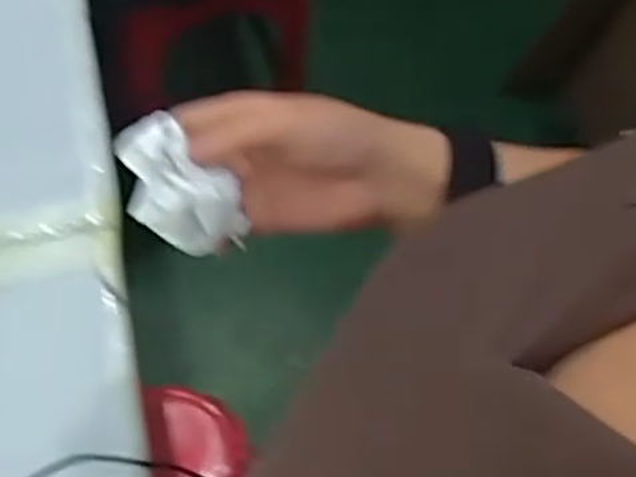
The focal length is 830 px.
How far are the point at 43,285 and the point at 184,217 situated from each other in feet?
0.844

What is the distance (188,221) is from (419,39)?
4.563 feet

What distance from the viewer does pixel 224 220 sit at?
0.359 metres

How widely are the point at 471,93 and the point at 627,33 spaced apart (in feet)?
1.028

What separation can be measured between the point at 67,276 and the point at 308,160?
27.0 centimetres

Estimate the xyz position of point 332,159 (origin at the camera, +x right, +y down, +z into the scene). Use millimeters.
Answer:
(5, -35, 371)

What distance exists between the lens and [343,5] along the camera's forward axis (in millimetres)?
1618

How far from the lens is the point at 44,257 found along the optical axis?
1.855ft

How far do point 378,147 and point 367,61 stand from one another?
1327 millimetres

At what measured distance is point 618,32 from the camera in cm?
148.8

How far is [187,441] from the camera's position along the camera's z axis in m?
0.774

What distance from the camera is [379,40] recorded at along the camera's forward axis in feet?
5.448

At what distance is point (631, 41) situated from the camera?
1.482 metres

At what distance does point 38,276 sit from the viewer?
1.848ft

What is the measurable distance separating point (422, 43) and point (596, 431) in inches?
60.97

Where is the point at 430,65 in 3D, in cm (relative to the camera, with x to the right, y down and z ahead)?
(21.3, -34.2, 168.1)

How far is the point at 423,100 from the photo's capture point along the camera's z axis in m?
1.705

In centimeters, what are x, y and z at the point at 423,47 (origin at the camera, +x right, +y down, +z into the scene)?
(19.9, -37.7, 166.8)
